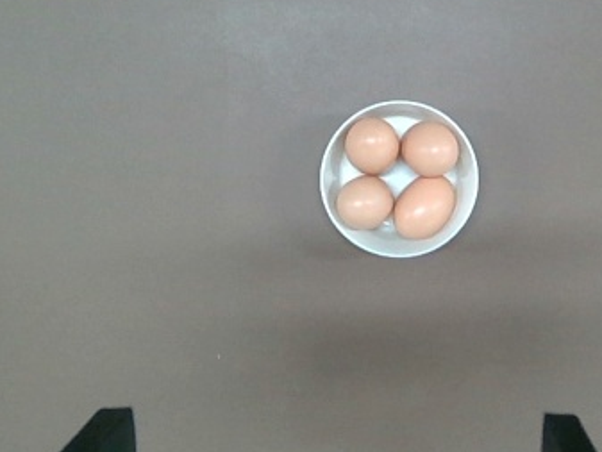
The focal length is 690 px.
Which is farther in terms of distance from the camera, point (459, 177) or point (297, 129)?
point (297, 129)

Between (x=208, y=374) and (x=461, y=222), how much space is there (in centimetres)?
25.5

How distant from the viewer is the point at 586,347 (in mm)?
574

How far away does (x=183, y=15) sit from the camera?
560mm

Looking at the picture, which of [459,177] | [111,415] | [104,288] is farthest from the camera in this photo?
[104,288]

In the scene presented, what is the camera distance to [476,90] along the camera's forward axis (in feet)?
1.790

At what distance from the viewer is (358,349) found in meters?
0.595

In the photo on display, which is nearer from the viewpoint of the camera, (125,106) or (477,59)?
(477,59)

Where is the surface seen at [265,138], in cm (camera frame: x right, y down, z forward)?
(-2.8, -7.2, 57.1)

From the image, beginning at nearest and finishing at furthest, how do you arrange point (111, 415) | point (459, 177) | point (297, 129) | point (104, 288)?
point (111, 415), point (459, 177), point (297, 129), point (104, 288)

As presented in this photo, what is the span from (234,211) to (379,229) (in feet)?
0.408

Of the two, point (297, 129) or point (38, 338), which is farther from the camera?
point (38, 338)

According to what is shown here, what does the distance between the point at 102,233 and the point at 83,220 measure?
0.019 meters

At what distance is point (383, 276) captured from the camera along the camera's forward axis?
58.2cm

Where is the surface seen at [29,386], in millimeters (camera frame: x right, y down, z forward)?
(-228, 135, 631)

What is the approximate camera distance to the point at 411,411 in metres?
0.600

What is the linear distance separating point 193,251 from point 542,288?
294 millimetres

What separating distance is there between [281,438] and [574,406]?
0.255m

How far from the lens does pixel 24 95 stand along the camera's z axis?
585 mm

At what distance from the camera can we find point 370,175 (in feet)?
1.748

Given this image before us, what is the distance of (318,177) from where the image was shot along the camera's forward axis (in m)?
0.572

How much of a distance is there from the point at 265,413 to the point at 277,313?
0.294 feet

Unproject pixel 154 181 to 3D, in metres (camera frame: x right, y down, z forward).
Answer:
(-0.119, -0.038, 0.587)
